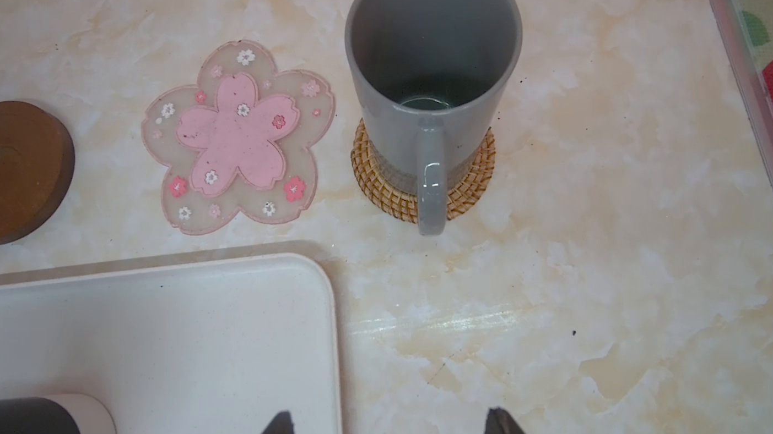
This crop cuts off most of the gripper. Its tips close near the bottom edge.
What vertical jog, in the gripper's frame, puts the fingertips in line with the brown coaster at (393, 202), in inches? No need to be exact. Down by 1 inch
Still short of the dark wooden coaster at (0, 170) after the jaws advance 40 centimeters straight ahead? Nope
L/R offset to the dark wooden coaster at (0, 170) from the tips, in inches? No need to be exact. Left by 12 inches
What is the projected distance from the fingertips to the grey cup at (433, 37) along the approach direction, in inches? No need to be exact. Approximately 7 inches
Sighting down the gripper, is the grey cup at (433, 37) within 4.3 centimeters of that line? Nope
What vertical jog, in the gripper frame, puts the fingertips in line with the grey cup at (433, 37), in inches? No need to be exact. Up by 3 inches
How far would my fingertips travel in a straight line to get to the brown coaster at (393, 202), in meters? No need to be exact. Approximately 0.19 meters
